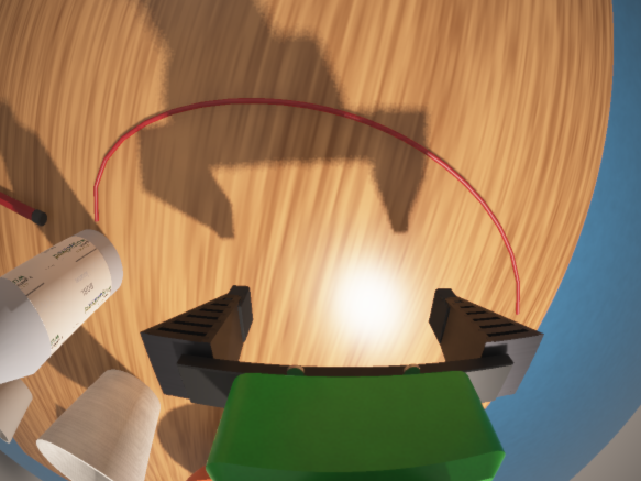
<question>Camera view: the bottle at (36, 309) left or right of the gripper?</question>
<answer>Hmm, left.</answer>
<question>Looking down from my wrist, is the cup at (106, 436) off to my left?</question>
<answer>Yes.</answer>
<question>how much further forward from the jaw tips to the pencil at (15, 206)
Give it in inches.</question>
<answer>0.8 inches or so.</answer>
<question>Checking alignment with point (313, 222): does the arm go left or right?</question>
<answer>Going by the photo, left.</answer>
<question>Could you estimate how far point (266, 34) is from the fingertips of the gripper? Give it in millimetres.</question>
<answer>About 144 millimetres straight-line.</answer>
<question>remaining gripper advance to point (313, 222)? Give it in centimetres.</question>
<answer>Approx. 4.2 centimetres.</answer>
